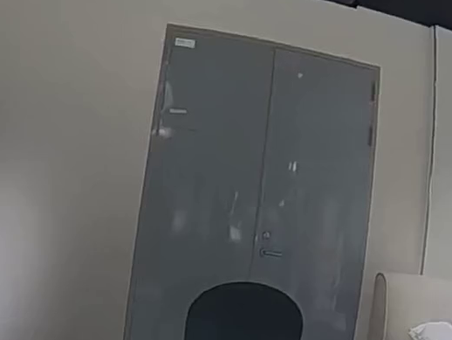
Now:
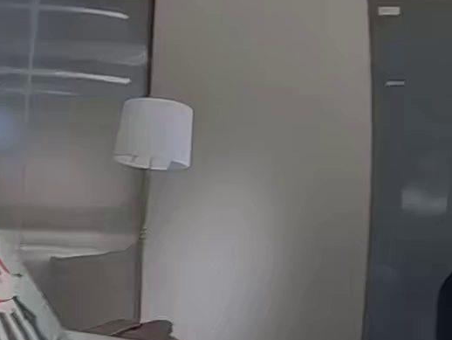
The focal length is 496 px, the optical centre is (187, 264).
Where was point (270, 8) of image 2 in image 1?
[72, 23]
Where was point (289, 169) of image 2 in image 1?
[64, 181]
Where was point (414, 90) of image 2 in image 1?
[195, 119]
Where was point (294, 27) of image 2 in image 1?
[92, 45]
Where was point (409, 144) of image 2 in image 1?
[183, 170]
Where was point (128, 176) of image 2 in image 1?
out of view
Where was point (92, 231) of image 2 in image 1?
out of view
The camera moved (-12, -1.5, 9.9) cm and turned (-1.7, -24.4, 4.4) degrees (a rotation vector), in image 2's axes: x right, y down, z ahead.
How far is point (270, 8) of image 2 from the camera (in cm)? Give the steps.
In image 1: (72, 23)
Lens distortion: too large to triangulate
Estimated depth: about 281.0 cm
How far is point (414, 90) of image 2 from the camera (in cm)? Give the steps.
In image 1: (195, 119)
Lens distortion: too large to triangulate
Estimated depth: about 256.8 cm
